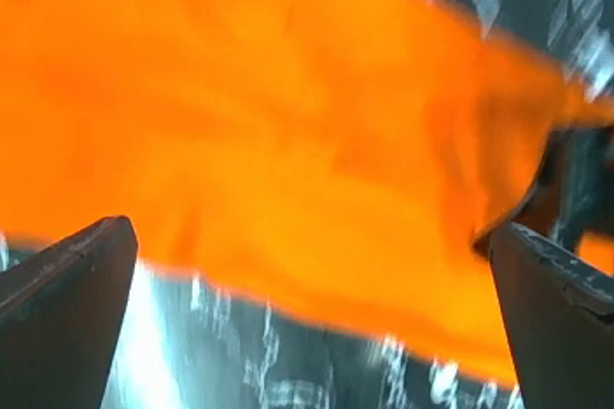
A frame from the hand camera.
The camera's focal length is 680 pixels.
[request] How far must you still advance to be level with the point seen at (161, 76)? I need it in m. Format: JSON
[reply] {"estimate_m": 0.167}
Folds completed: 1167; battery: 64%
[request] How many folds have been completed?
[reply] 1167 folds
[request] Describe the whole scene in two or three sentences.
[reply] A large piece of orange fabric fills most of the view, lying on a dark, glossy surface with pale streaks and reflections. Two dark gripper fingers reach in from the left and right edges. A dark object, hard to make out, is by the fabric on the right, and the image is blurry.
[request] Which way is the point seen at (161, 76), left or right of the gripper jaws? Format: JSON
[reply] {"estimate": "left"}
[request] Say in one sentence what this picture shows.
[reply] A blurry close-up shows a bright orange cloth on a dark, shiny surface, with dark gripper fingers at the lower left and right.
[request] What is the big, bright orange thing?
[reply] It looks like a piece of cloth.
